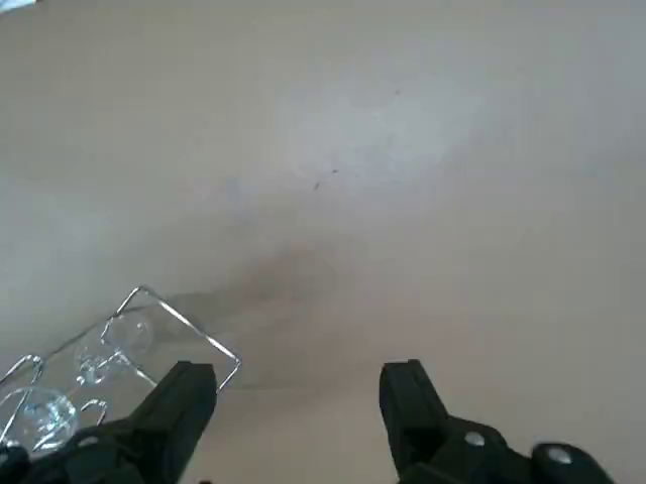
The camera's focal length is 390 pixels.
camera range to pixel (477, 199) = 58.1 cm
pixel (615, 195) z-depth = 58.6 cm
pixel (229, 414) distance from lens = 63.0 cm
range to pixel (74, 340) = 59.8 cm
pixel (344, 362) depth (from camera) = 62.1 cm
